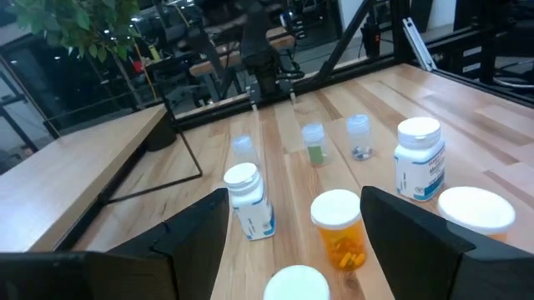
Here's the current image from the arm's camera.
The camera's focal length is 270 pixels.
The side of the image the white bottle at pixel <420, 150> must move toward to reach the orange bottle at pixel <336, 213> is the left.
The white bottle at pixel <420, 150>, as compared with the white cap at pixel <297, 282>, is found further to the right in the image.
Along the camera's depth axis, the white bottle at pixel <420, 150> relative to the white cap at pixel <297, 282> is farther.
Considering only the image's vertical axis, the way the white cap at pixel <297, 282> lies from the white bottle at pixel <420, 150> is down.
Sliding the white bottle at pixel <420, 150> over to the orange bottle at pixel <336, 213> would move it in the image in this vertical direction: down.
